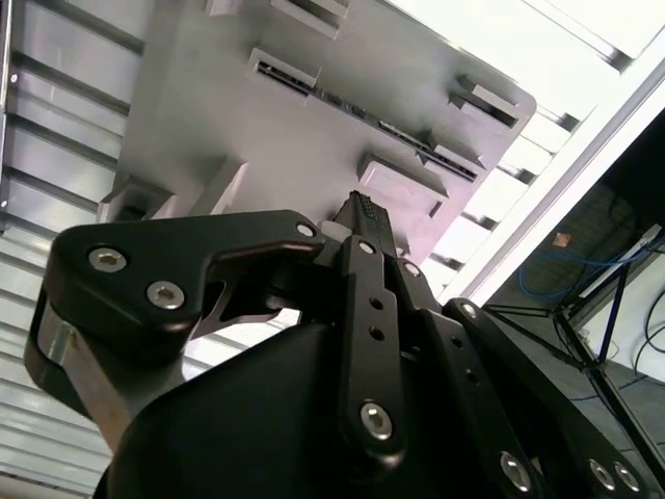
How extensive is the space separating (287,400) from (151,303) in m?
0.029

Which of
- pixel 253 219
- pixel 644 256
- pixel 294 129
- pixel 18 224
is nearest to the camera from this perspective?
pixel 253 219

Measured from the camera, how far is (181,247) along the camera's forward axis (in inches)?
3.47

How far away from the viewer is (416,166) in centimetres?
25.8

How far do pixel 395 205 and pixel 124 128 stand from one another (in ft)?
0.594

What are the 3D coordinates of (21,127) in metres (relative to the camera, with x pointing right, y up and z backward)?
(-0.199, 0.076, -0.262)

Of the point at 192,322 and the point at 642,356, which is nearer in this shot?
the point at 192,322

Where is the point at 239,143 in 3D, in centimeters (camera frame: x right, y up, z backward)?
(-5.7, 6.4, -25.6)

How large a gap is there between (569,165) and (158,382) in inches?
10.78

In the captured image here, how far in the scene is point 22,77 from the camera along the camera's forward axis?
0.245 m

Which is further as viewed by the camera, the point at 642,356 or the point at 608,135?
the point at 642,356

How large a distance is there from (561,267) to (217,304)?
1.376 m

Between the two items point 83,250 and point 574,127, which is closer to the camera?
point 83,250

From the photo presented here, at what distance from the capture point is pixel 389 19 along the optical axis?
0.713 feet

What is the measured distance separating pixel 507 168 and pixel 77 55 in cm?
27.1

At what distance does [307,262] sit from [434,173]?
0.553ft

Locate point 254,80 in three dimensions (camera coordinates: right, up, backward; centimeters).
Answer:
(-4.4, 9.5, -23.6)

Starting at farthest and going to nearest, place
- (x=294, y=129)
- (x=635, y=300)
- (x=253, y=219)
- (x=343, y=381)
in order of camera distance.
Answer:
(x=635, y=300)
(x=294, y=129)
(x=253, y=219)
(x=343, y=381)

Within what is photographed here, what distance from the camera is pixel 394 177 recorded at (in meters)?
0.252

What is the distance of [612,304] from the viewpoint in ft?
3.863

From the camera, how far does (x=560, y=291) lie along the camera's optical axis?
1.307 metres

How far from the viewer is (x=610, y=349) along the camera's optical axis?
1.308 metres

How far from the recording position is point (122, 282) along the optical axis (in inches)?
2.88
